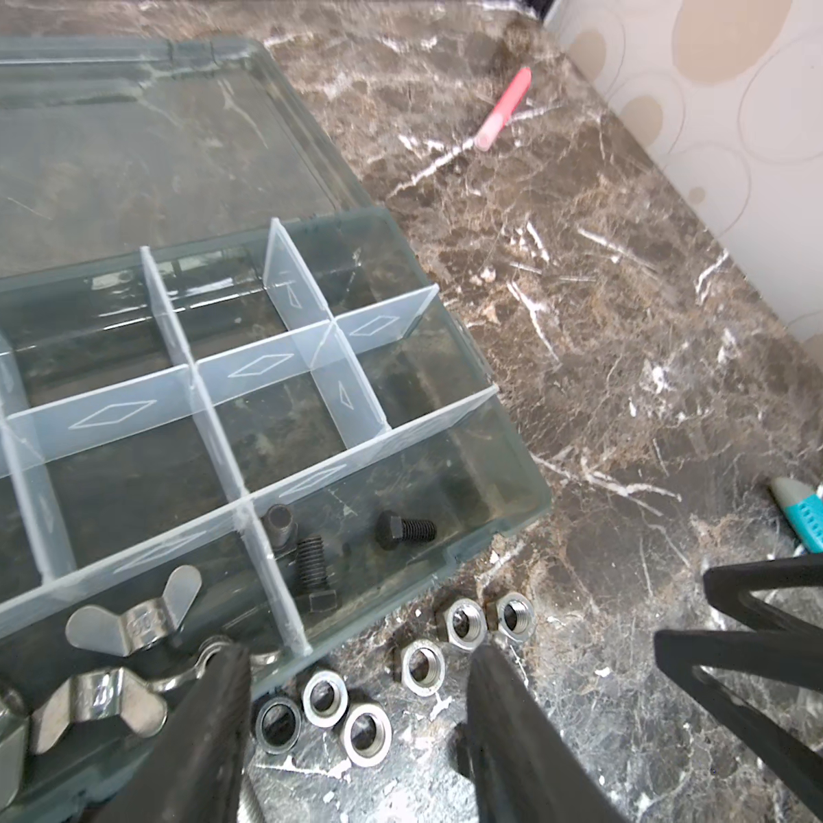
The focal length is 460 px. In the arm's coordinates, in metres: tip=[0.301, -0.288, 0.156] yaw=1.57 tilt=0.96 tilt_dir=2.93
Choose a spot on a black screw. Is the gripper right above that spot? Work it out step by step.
Black screw: pixel (396, 529)
Where the gripper would land: (279, 668)
Offset right in the picture ≈ 0.061 m
Offset up in the picture ≈ 0.059 m
Picture right, in the arm's axes = (cos(yaw), sin(yaw)) = (cos(1.57), sin(1.57)) = (0.001, 1.000)
Picture up, in the arm's axes = (-sin(yaw), cos(yaw)) = (-1.000, 0.001)
Move = offset right × picture right + offset up × picture up = 0.061 × (0.001, 1.000) + 0.059 × (-1.000, 0.001) = (-0.059, 0.061) m
Target = tip + move = (0.301, -0.288) + (-0.059, 0.061) = (0.242, -0.227) m
Length of the move = √((-0.059)² + 0.061²) = 0.085 m
Lined up (within 0.02 m)? 0.085 ≥ 0.02, so no
